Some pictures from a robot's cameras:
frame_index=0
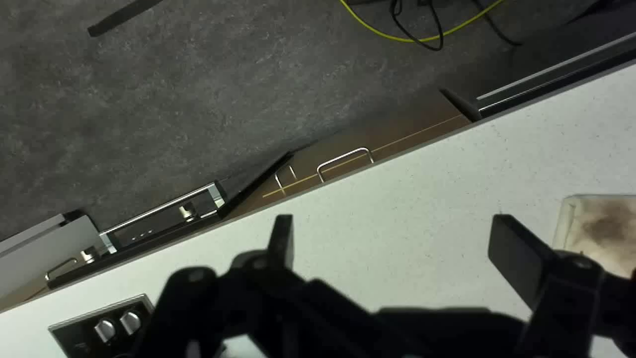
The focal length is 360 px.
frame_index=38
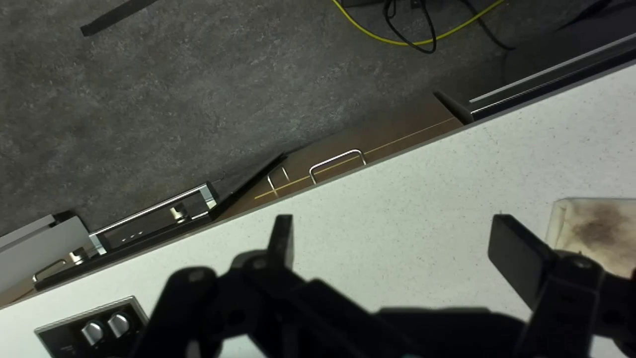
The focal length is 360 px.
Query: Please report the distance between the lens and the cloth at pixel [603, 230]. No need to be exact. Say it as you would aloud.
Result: forty-eight centimetres
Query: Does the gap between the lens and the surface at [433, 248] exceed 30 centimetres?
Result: yes
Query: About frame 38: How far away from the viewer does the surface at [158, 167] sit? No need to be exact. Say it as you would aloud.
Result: one hundred seventy-four centimetres
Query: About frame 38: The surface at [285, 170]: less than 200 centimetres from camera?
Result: yes
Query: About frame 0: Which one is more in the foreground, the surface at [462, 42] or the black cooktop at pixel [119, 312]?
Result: the black cooktop at pixel [119, 312]
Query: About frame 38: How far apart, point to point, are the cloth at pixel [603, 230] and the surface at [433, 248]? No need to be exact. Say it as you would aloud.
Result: twenty-two centimetres
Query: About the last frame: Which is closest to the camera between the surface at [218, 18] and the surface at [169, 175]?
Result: the surface at [218, 18]
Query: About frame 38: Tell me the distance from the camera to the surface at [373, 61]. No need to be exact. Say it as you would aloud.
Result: one hundred thirty-eight centimetres
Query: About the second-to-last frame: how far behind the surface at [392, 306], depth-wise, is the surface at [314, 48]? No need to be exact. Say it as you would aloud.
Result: eighty centimetres
